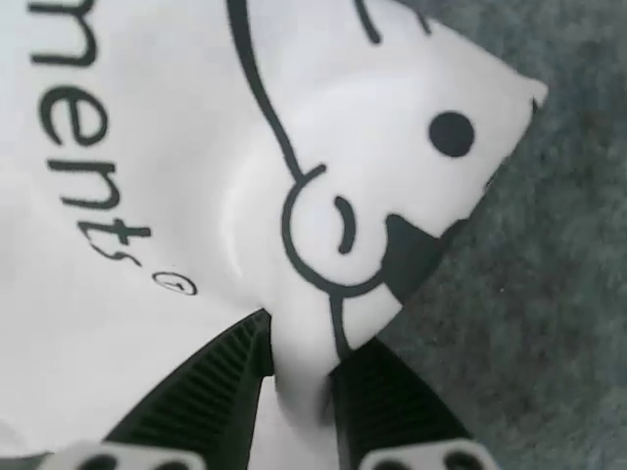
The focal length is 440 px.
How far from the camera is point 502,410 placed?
0.596 ft

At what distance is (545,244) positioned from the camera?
154 millimetres

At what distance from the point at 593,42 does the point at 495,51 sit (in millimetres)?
30

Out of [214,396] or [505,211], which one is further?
[505,211]

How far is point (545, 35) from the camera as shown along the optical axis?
0.13 m

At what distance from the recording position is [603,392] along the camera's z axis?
0.607 feet

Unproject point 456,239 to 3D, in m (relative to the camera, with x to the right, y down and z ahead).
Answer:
(0.045, 0.001, 0.149)

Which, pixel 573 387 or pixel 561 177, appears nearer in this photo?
pixel 561 177

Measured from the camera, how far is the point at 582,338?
172 mm

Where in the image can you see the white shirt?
(176,148)

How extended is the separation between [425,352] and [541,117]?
0.294ft

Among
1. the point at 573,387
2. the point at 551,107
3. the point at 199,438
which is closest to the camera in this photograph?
the point at 199,438

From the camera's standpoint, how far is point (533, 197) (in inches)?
5.76

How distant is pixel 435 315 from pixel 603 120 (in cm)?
8.3

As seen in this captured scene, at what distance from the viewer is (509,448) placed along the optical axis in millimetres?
192

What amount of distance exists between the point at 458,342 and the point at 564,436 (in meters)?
0.08

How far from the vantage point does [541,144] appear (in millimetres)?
139

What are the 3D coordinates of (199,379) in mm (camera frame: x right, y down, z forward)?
(-26, 30, 92)
